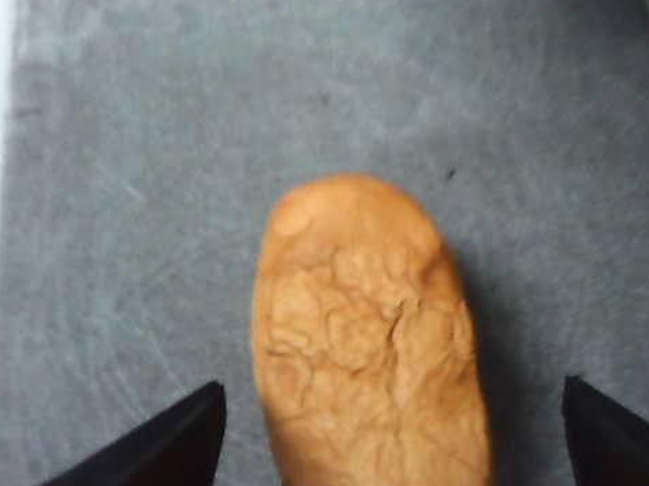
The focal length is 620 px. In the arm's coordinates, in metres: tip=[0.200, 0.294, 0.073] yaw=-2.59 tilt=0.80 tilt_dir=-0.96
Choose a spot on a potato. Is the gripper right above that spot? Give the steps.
Potato: at (362, 330)
Where the gripper would land: (398, 403)
Offset right in the image ≈ -0.007 m
Offset up in the image ≈ 0.015 m
Image right, in the arm's axes = (cos(yaw), sin(yaw)) = (cos(-2.59), sin(-2.59)) = (-0.852, -0.524)
Image up, in the arm's axes = (-sin(yaw), cos(yaw)) = (0.524, -0.852)
Move = offset right × image right + offset up × image up = -0.007 × (-0.852, -0.524) + 0.015 × (0.524, -0.852) = (0.014, -0.009) m
Goal = tip + move = (0.200, 0.294) + (0.014, -0.009) = (0.214, 0.285) m
Distance to move = √(0.014² + (-0.009)²) = 0.017 m
Lined up (within 0.02 m)? 0.017 < 0.02, so yes
